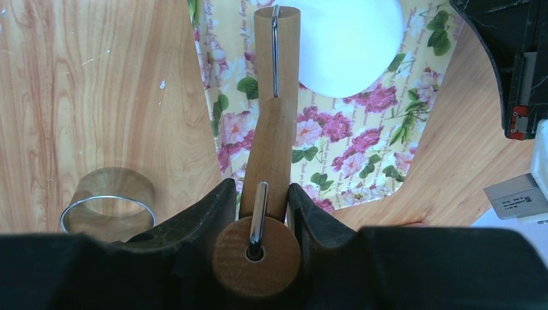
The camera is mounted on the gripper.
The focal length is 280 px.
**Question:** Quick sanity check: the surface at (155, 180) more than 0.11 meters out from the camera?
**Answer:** yep

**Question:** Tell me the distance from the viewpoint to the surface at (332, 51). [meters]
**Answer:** 0.217 meters

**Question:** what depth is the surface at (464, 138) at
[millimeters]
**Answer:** 346 millimeters

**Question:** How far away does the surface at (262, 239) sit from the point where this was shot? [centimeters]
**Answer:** 9.6 centimeters

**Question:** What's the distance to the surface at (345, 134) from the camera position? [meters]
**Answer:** 0.283 meters

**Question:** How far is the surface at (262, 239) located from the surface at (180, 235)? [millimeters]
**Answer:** 28 millimeters

